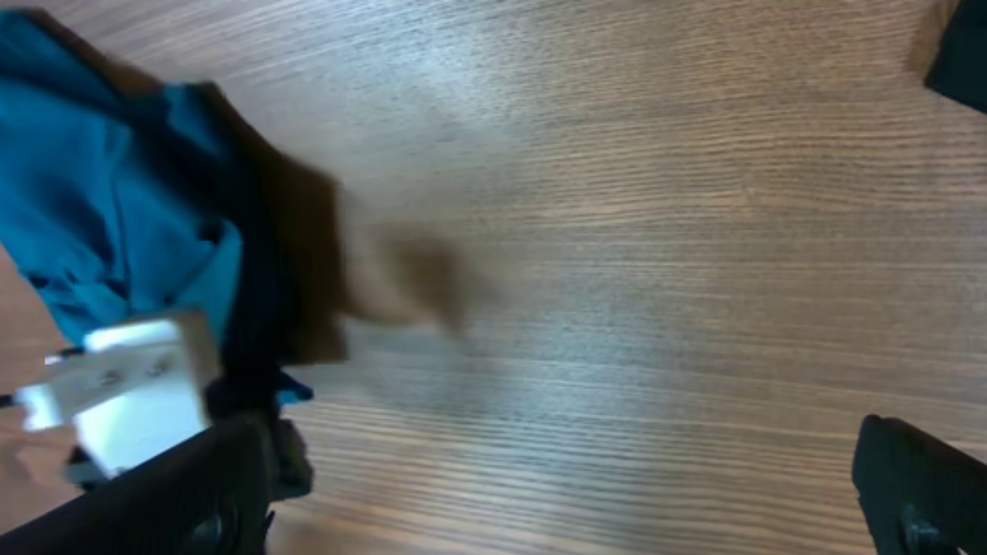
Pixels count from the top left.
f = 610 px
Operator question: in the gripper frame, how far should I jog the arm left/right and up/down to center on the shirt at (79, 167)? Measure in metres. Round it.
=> Left: 0.30 m, down: 0.05 m
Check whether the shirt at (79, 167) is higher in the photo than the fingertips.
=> Yes
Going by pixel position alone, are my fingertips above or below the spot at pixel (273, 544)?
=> Above
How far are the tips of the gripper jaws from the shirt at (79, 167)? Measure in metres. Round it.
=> Around 0.40 m
